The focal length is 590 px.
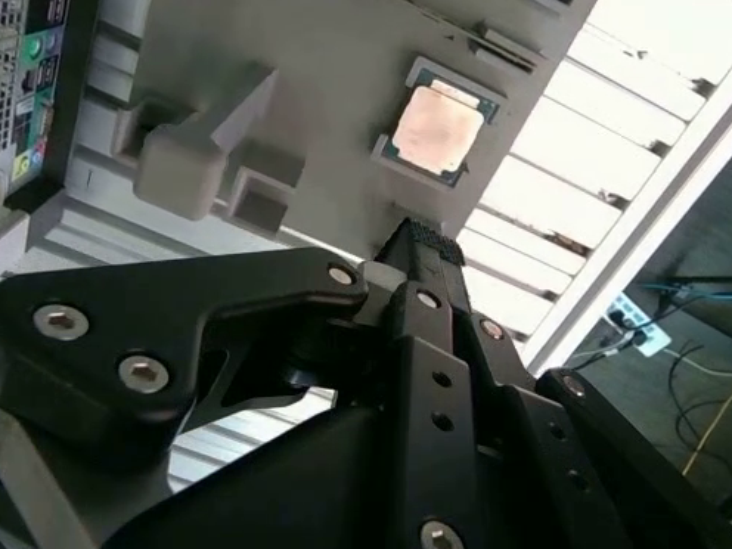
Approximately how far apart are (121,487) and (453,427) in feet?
0.15

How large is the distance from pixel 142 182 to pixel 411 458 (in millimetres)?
184

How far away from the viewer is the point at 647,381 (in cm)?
149.3

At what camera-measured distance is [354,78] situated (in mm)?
335

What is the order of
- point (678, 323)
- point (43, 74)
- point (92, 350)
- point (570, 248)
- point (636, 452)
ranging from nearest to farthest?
point (92, 350) < point (636, 452) < point (43, 74) < point (570, 248) < point (678, 323)

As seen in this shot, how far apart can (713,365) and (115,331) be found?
1.65 m

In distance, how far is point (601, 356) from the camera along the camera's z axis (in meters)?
1.45

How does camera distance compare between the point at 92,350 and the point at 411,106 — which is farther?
the point at 411,106

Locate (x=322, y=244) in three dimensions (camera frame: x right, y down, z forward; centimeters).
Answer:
(-2.9, -2.0, 39.7)

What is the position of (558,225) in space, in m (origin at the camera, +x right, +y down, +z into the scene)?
(0.127, -0.032, 0.380)

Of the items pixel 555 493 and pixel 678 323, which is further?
pixel 678 323

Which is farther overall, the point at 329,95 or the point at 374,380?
the point at 329,95

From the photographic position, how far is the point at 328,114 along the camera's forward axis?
0.35 metres

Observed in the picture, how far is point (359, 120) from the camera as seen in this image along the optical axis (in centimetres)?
34.7

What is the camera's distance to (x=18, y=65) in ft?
0.96

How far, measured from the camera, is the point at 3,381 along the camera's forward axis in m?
0.07

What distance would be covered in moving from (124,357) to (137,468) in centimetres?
1.4

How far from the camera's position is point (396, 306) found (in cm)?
12.0

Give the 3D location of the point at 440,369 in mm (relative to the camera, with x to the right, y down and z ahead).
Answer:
(13, 16, 98)

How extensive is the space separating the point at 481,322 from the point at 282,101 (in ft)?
0.82

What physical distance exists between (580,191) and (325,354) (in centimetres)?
30.2

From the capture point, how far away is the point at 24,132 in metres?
0.33

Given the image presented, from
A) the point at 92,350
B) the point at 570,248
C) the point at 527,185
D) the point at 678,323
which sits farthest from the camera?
the point at 678,323
